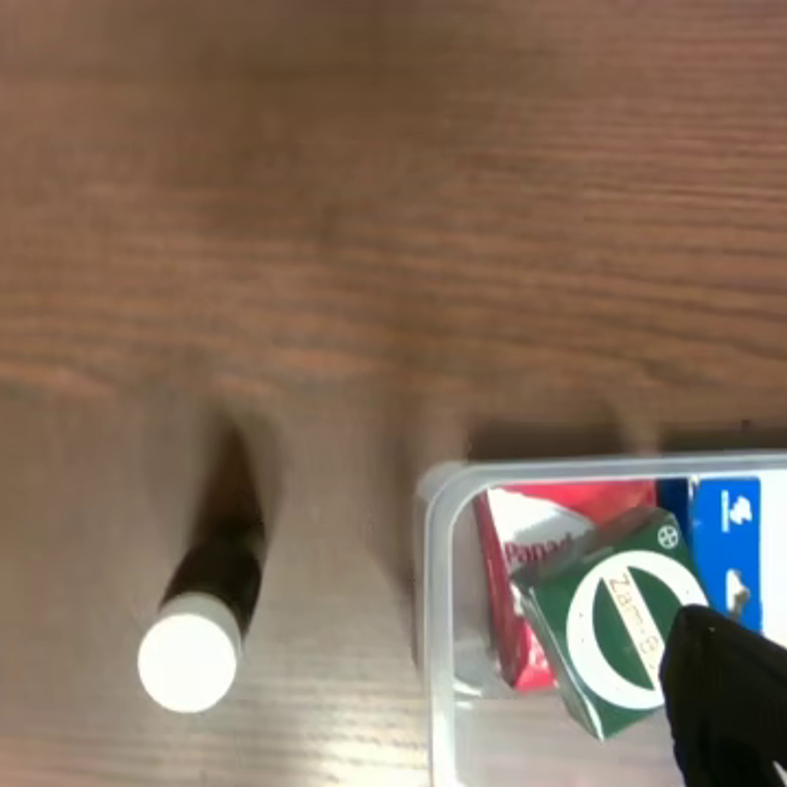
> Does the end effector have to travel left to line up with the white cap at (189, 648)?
Yes.
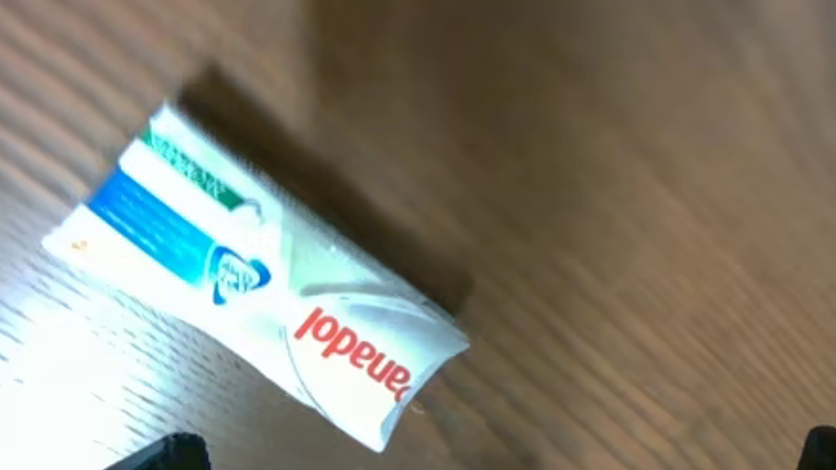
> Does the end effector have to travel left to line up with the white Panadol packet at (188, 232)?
Yes.
